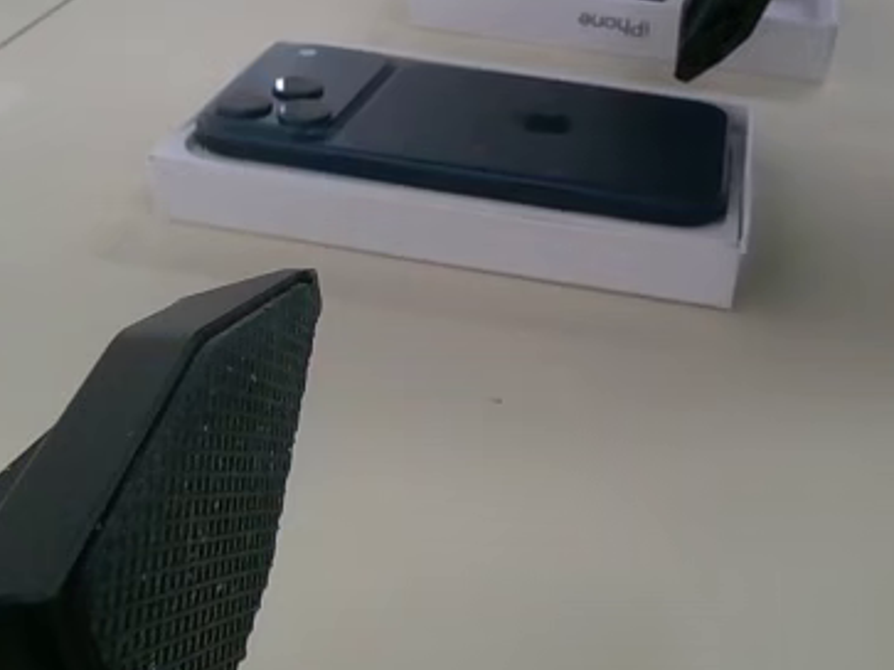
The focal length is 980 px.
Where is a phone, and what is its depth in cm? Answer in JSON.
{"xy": [326, 109], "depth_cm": 29.0}
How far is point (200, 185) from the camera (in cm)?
28.2
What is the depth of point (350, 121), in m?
0.29
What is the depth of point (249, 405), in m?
0.08
